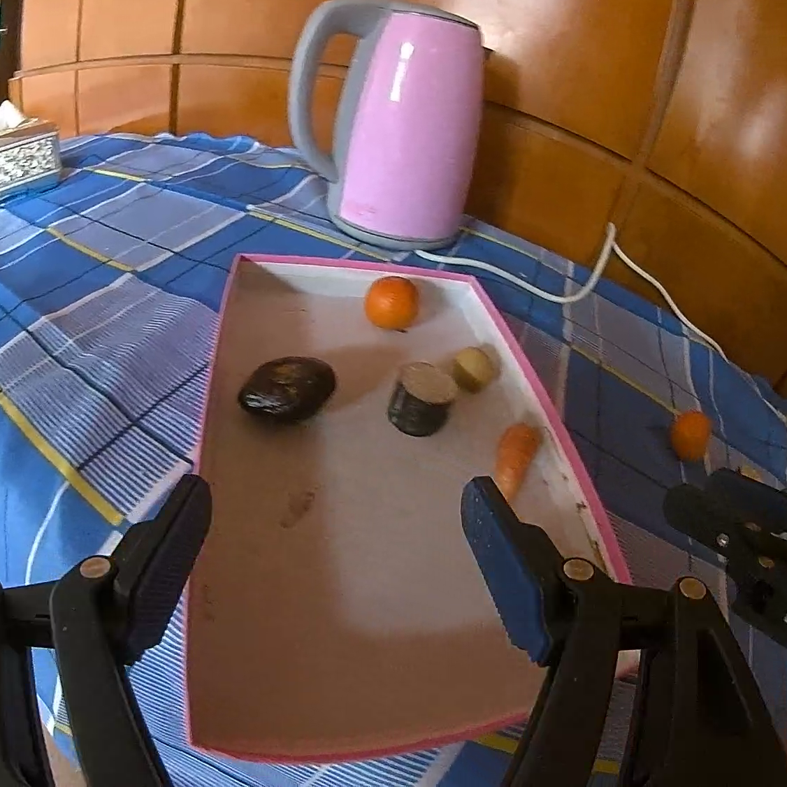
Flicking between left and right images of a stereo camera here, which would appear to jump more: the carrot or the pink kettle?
the carrot
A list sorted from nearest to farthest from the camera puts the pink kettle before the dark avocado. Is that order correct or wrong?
wrong
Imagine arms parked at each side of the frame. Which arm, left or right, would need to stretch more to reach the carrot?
left
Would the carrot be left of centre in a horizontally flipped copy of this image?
yes
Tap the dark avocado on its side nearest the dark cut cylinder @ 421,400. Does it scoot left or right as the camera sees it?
left
